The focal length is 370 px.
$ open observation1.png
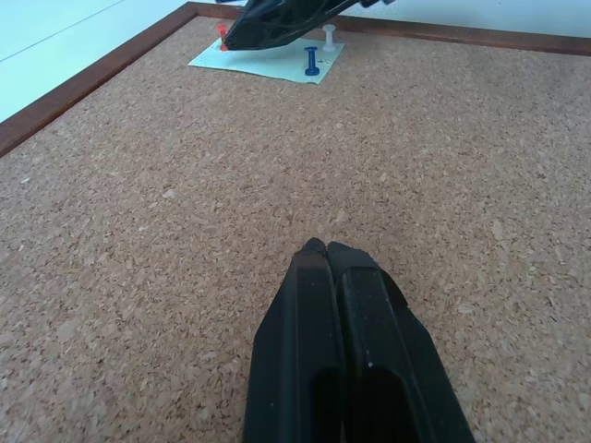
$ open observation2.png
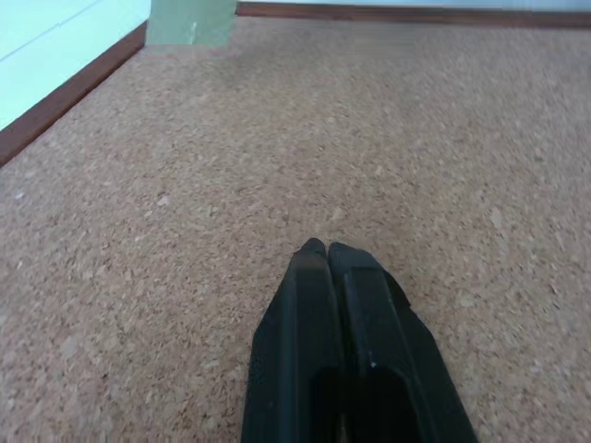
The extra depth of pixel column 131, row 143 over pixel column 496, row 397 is 7.1 cm.
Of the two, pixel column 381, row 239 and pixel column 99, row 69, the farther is pixel column 99, row 69.
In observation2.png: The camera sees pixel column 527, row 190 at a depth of 12.0 cm.
